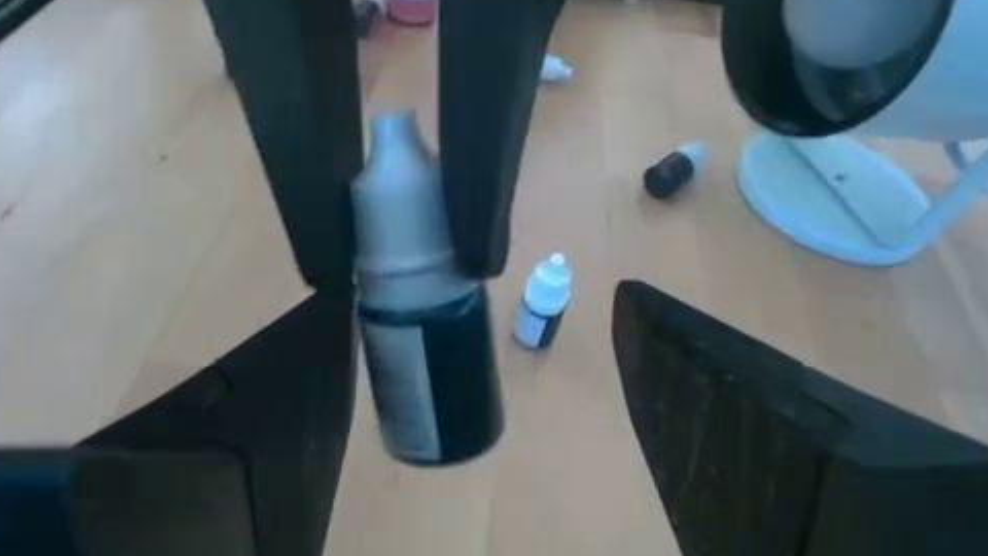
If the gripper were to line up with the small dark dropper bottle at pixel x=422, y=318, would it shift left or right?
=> left
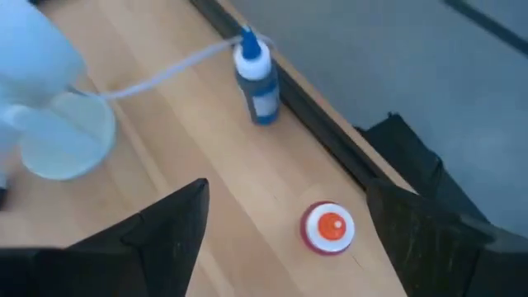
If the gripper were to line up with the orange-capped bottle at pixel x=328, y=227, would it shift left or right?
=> right
